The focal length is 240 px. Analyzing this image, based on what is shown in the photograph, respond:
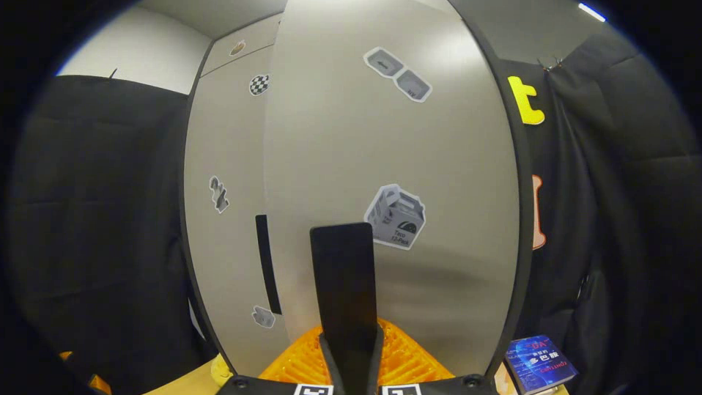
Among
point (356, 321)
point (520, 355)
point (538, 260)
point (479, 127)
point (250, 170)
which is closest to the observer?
point (356, 321)

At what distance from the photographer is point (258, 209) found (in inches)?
12.08

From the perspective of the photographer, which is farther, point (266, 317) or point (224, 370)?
point (224, 370)

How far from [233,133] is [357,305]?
0.34m

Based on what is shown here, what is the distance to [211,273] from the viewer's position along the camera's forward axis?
1.121 ft

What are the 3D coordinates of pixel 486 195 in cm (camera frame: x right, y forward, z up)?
(12.5, 19.3, 0.5)

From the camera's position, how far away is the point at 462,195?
18.9cm

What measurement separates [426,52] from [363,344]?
0.989 feet

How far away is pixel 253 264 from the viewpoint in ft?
1.02

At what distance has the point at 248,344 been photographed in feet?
1.10

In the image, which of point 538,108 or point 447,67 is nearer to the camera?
point 447,67

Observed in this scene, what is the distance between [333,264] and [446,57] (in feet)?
0.88

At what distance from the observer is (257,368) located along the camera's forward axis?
0.34 meters

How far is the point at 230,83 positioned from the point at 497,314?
0.56 m

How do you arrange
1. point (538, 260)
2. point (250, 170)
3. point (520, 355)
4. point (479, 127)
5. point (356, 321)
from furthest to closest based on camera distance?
1. point (538, 260)
2. point (520, 355)
3. point (250, 170)
4. point (479, 127)
5. point (356, 321)

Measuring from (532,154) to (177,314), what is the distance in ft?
5.98

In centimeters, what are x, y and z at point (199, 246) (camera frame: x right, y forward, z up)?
(-26.8, 34.6, -9.0)

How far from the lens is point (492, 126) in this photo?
0.20 meters

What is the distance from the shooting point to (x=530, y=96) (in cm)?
69.9

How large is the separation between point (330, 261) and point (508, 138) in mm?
226

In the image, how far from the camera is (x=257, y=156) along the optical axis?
1.017 feet

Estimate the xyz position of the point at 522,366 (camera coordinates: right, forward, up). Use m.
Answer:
(0.470, 0.341, -0.504)

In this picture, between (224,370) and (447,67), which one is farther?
(224,370)
